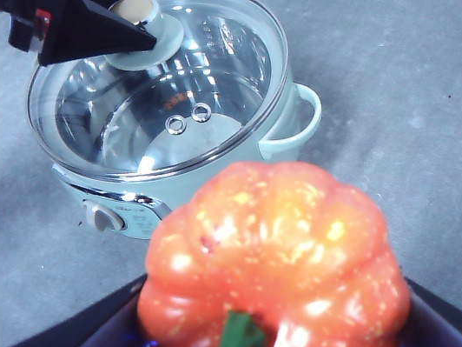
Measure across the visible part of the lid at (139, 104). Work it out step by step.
True span: about 23.1 cm
Edge pixels: (50, 154), (280, 28)
Span in pixels = sqrt((280 - 50)^2 + (154 - 28)^2) = 262 px
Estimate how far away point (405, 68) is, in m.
0.52
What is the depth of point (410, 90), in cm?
49.6
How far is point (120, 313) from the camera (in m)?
0.09
